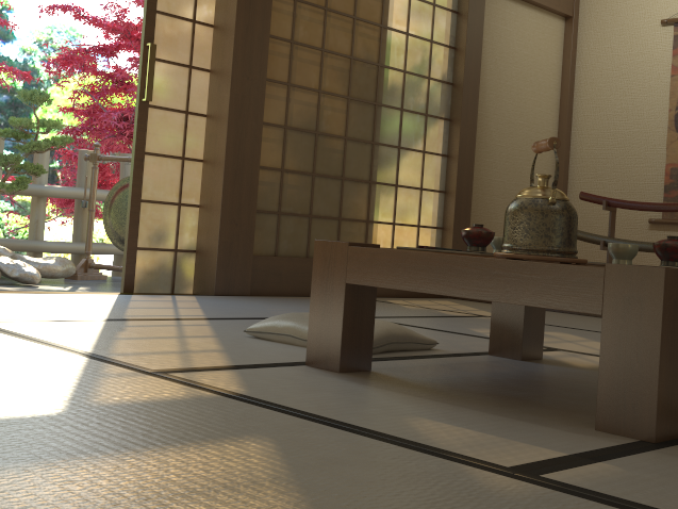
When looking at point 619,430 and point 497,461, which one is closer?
point 497,461

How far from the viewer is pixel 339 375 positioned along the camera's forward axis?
8.22 ft

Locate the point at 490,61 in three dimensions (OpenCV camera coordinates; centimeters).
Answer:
(109, -139, 681)

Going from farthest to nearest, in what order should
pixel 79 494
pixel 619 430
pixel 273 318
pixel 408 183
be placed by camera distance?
1. pixel 408 183
2. pixel 273 318
3. pixel 619 430
4. pixel 79 494

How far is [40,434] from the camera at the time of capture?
155 centimetres

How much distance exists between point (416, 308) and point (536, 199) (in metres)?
3.05

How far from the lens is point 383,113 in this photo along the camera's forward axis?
6.04 metres

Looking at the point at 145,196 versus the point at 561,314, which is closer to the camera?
the point at 145,196

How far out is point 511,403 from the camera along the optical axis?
7.54 feet

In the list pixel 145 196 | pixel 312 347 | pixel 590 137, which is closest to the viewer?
pixel 312 347

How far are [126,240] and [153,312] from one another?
1135mm

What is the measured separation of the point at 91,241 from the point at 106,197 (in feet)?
1.17

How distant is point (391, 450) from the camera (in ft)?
5.47

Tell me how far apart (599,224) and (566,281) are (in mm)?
5453

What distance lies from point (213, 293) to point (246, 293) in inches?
8.9

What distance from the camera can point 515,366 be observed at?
300 cm

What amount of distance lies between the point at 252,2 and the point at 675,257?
3.22 metres

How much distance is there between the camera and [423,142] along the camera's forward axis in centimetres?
634

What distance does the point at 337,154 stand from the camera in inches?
227

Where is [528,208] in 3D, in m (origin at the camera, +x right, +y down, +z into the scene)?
(0.44, -0.11, 2.24)

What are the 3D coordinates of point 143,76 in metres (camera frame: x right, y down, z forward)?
(-1.02, -0.93, 4.82)

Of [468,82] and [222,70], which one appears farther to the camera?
[468,82]

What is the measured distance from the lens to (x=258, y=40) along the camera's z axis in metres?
5.11
